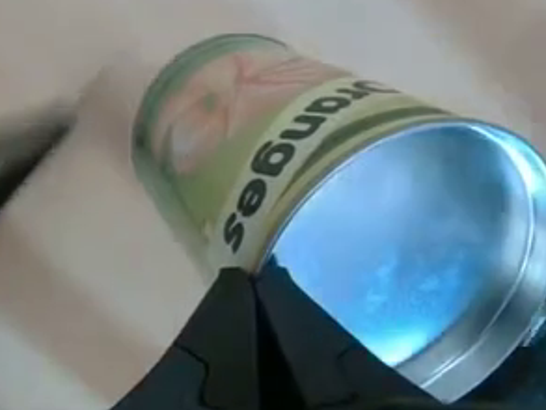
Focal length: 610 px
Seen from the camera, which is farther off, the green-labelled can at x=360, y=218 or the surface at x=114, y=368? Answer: the surface at x=114, y=368
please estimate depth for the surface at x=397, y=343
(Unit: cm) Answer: 14.1 cm
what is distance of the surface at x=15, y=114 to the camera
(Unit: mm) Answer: 250 mm
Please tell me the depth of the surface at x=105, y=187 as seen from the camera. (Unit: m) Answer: 0.263 m
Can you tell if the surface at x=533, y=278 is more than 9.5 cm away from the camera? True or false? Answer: true
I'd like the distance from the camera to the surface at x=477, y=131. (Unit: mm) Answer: 126 mm
